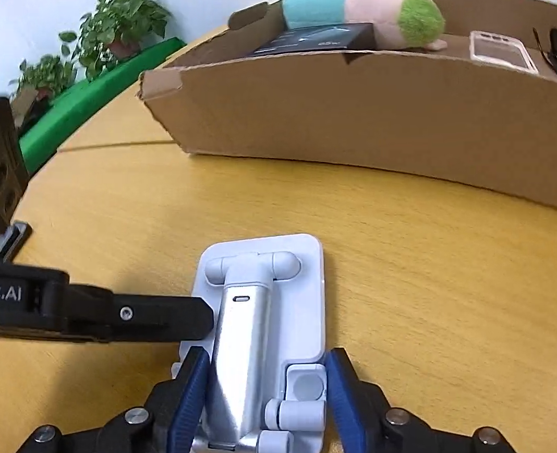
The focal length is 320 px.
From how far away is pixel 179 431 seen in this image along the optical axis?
62 mm

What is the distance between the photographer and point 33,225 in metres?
0.307

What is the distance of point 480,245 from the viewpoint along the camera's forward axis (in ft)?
0.433

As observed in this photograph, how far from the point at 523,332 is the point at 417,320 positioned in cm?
4.9

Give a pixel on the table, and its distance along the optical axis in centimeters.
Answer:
(447, 305), 11.8 centimeters

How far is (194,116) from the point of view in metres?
0.199

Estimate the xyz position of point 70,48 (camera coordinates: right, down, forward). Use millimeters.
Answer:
(-877, -815, 1019)

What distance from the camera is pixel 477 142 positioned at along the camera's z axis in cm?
12.4

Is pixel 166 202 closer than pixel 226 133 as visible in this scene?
No

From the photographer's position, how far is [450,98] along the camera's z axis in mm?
109

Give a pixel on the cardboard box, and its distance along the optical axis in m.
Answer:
[421,127], 0.133 m

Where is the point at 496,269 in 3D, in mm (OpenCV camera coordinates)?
(99, 16, 121)

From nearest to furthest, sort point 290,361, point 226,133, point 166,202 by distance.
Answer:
point 290,361
point 226,133
point 166,202

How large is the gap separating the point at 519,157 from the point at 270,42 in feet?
0.794

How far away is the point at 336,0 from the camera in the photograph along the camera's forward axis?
0.272 m

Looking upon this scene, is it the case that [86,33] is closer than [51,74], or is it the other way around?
[86,33]

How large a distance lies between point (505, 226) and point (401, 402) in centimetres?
10.2

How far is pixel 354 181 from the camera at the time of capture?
18.4 cm

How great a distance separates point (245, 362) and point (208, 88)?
0.147m
